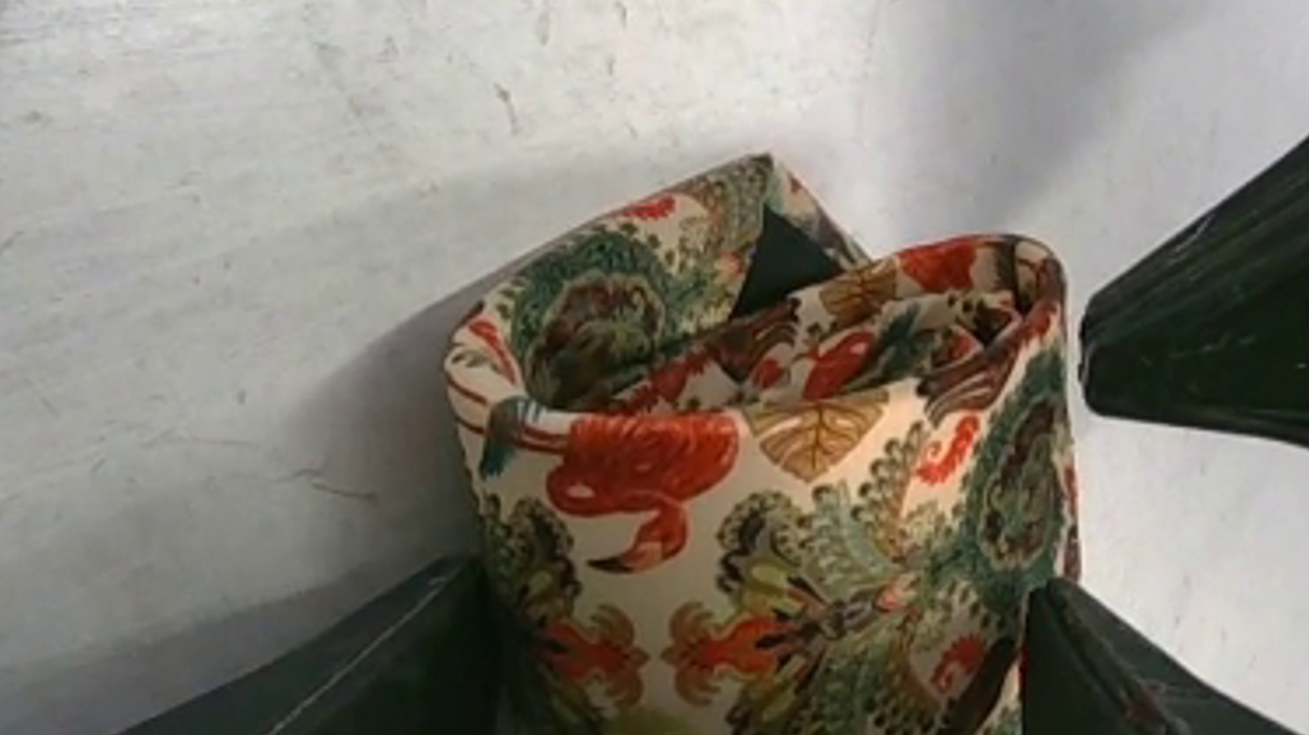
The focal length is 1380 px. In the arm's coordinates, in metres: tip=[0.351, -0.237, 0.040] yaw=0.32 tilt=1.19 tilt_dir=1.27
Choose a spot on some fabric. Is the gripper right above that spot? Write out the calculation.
Fabric: at (778, 523)
Where the gripper would land: (751, 601)
Gap right in the picture ≈ -0.022 m
Gap up in the picture ≈ 0.010 m
Picture right, in the arm's axes = (cos(yaw), sin(yaw)) = (cos(0.32), sin(0.32)) = (0.949, 0.315)
Picture up, in the arm's axes = (-sin(yaw), cos(yaw)) = (-0.315, 0.949)
Move = gap right × picture right + gap up × picture up = -0.022 × (0.949, 0.315) + 0.010 × (-0.315, 0.949) = (-0.024, 0.003) m
New position = tip + move = (0.351, -0.237) + (-0.024, 0.003) = (0.327, -0.234) m
Distance to move = √((-0.024)² + 0.003²) = 0.024 m
Lined up (within 0.02 m)? 0.024 ≥ 0.02, so no
